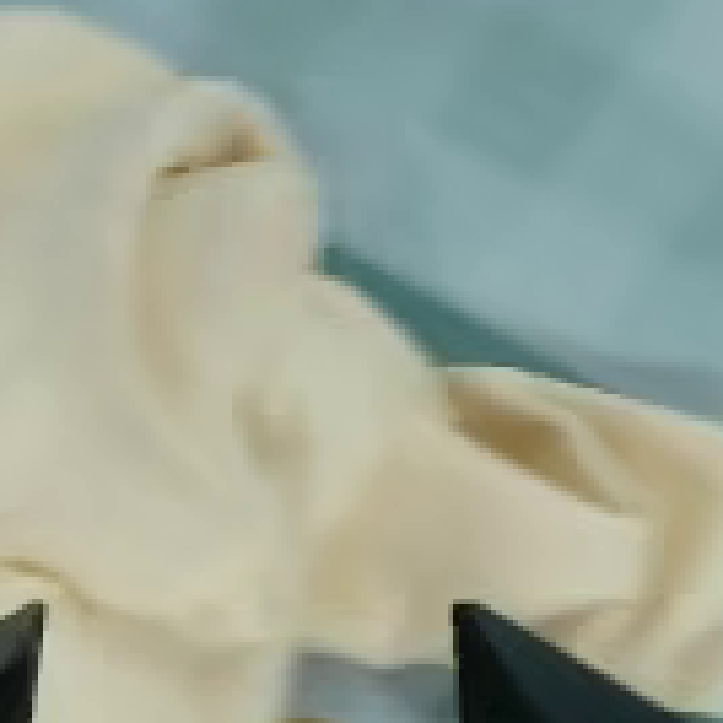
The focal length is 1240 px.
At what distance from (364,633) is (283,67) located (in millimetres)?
166

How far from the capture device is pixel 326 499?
0.321 meters

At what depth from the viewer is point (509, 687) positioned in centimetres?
16.9

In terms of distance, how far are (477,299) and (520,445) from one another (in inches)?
1.71

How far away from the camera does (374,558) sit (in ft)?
1.073

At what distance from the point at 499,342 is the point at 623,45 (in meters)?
0.088

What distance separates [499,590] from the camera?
32.3 centimetres

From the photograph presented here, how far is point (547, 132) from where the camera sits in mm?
352

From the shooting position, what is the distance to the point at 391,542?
326mm

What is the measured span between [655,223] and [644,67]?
4.3cm

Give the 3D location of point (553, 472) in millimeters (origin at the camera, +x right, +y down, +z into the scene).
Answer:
(50, 29, 333)

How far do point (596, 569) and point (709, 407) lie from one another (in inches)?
2.16

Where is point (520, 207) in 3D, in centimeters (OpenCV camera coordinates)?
(4.4, -4.3, 35.1)

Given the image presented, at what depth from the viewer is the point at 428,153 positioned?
357mm

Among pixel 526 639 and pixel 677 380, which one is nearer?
pixel 526 639

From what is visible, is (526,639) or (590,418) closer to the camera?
(526,639)

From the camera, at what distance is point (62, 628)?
0.301 metres

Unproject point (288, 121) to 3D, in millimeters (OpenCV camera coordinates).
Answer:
(-22, -71, 365)

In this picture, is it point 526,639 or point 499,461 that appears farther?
point 499,461

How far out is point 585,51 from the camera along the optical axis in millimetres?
353

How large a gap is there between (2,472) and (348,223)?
0.124 meters
